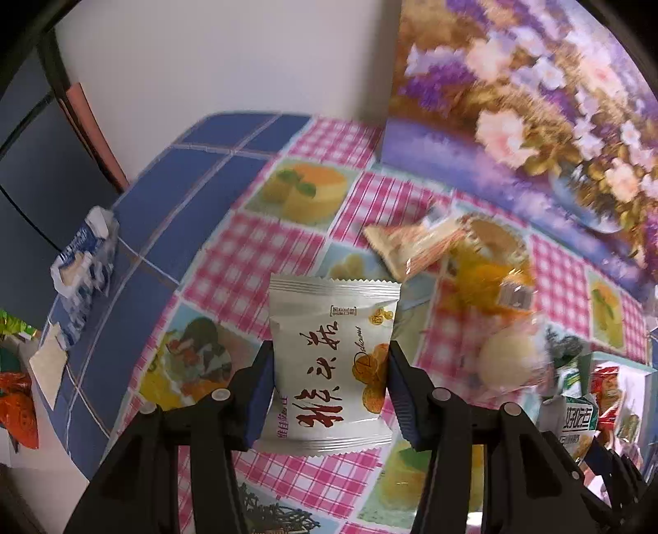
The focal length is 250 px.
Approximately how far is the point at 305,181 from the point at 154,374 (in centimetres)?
29.1

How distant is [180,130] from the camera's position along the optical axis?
1.792ft

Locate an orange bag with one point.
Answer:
(19, 403)

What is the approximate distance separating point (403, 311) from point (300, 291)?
0.135 metres

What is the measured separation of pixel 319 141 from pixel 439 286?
0.920ft

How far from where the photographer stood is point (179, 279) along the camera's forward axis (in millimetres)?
253

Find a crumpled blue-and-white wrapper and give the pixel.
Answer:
(84, 263)

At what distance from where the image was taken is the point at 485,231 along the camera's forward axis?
25.9cm

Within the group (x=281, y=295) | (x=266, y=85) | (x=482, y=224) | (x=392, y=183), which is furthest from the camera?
(x=266, y=85)

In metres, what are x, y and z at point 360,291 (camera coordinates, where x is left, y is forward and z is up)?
(-0.015, 0.119, -0.005)

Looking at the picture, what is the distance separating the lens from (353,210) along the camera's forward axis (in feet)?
0.918

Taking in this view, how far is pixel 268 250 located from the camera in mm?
261

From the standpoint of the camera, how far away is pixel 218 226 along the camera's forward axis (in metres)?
0.283

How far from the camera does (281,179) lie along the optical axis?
0.313 metres

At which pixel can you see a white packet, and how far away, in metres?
(331,364), 0.104 metres

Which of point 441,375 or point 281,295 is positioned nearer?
point 281,295

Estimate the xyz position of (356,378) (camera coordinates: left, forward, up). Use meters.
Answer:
(-0.012, 0.101, -0.041)

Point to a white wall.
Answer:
[226,58]

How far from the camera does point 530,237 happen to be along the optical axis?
0.828 feet

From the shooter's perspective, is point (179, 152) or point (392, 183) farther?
point (179, 152)

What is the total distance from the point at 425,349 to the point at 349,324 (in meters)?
0.128
